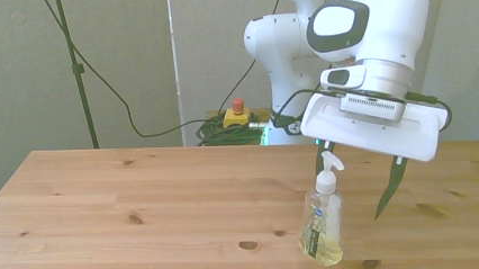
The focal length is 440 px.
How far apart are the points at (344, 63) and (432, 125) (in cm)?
17.5
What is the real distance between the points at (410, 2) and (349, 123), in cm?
18.3
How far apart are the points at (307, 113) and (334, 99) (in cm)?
4.5
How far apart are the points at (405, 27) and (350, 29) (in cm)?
7.5
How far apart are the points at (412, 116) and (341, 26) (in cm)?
16.8
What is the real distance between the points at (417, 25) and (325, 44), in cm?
13.0
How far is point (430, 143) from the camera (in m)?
0.63
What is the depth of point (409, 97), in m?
0.65
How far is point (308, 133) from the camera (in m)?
0.69
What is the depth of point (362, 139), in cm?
65.9
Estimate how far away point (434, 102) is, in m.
0.64
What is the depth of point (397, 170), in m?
0.65
